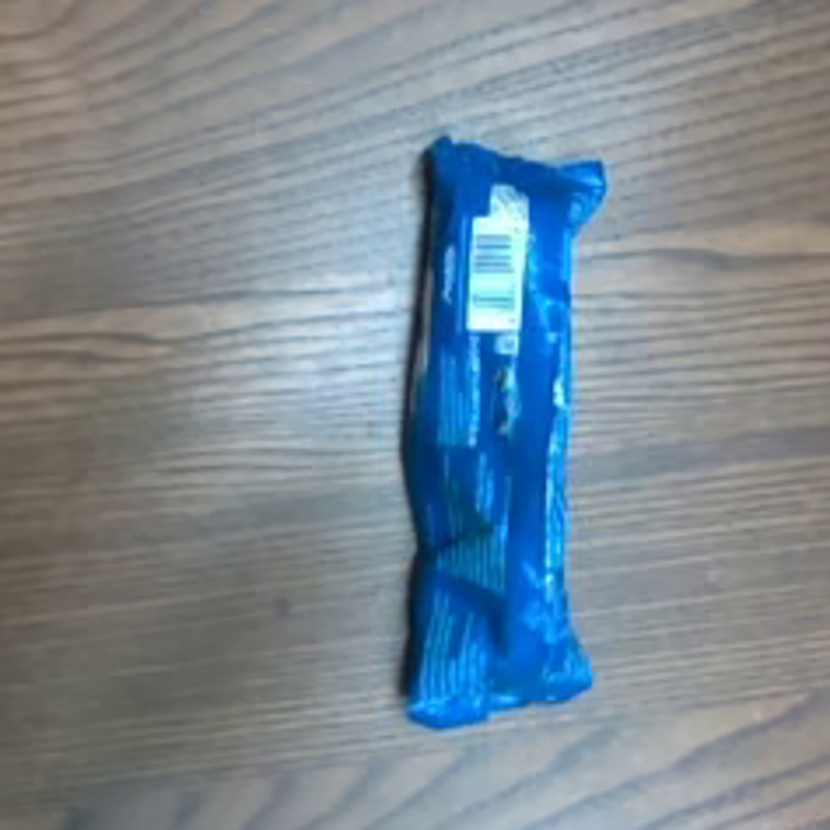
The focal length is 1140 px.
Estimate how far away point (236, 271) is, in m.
0.391
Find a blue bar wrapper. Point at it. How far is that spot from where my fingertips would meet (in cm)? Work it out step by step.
Where the fingertips would meet: pixel (306, 728), depth ≈ 9.5 cm
Blue bar wrapper: pixel (495, 656), depth ≈ 36.7 cm
Ahead = object depth - fingertip depth = 36.7 - 9.5 = 27.2 cm
Right of the fingertips ≈ 5.8 cm
Down from the fingertips ≈ 7.3 cm
Total distance = √(ahead² + right² + down²) = √(27.2² + 5.8² + 7.3²) = 28.8 cm
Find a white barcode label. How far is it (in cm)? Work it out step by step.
Location: (495, 232)
Edges: (491, 329), (501, 207)
Size in the image = √((501 - 491)² + (329 - 207)²) = 122 px
Physical size ≈ 4.0 cm
Depth = focal length · physical size / size in the image = 1140 · 4.0 / 122 = 37.4 cm
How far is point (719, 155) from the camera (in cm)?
40.3
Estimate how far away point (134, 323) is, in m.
0.388
